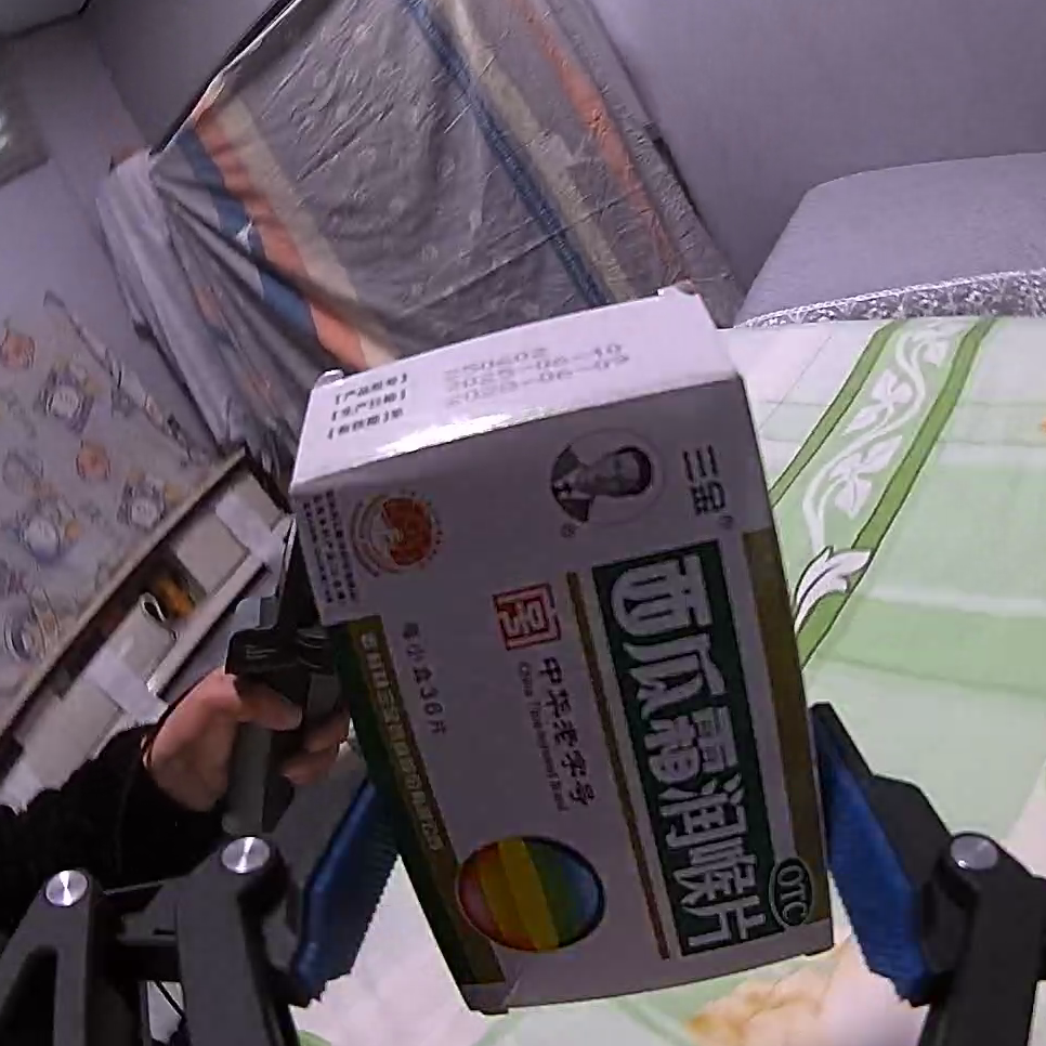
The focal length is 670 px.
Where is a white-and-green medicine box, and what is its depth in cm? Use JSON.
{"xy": [566, 663], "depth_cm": 7.7}
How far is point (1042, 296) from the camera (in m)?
0.738
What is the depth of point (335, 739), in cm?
35.8
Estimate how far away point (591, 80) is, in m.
1.228
